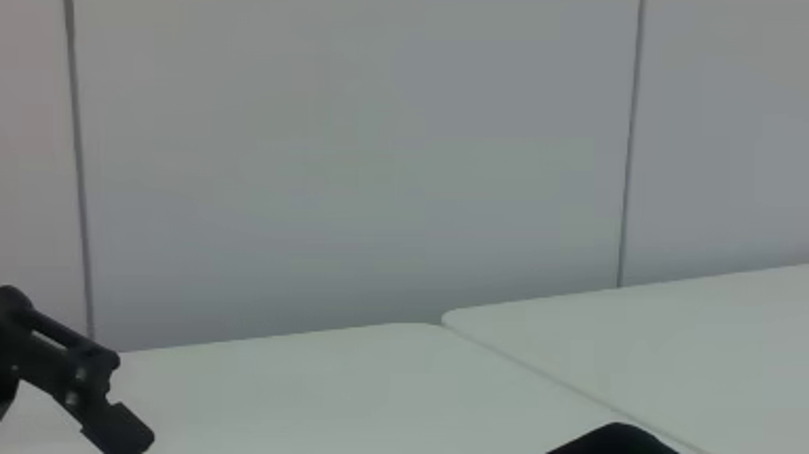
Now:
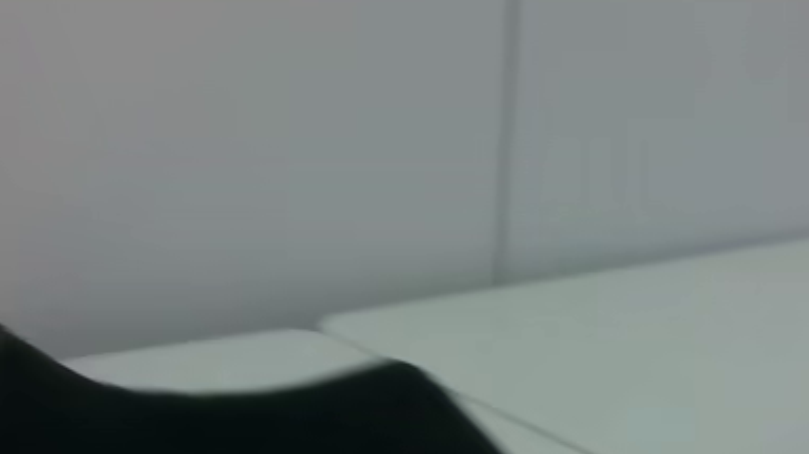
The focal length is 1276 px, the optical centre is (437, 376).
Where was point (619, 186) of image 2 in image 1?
[747, 191]
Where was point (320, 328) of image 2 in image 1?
[445, 323]
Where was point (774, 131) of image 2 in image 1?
out of view
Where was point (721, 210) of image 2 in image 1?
out of view
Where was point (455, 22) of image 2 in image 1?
[589, 23]
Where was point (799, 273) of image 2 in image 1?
out of view
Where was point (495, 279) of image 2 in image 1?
[617, 281]
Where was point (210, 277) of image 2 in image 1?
[338, 270]
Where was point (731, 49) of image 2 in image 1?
out of view
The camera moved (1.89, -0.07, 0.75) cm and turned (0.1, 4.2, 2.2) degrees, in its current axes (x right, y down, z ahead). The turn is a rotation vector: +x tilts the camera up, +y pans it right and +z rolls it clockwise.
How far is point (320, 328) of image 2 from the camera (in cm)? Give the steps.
Same point in image 1: (445, 323)
Lens distortion: small
Without the rotation = (445, 323) rotated by (-0.1, -4.2, -2.2) degrees = (349, 327)
Shift in x = 349 - 320 = 29 px
Pixels from centre = 349 - 437 = -88 px
Depth = (focal length * move right - pixels from centre * move ahead) / shift = (1276 * 1.89 - (-88) * 0.75) / 29 = (2411.64 - (-66)) / 29 = 2477.64 / 29 = 85.4 cm
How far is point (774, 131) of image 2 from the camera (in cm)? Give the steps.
Same point in image 1: out of view, so can't triangulate
Depth by eye ~ 109.4 cm
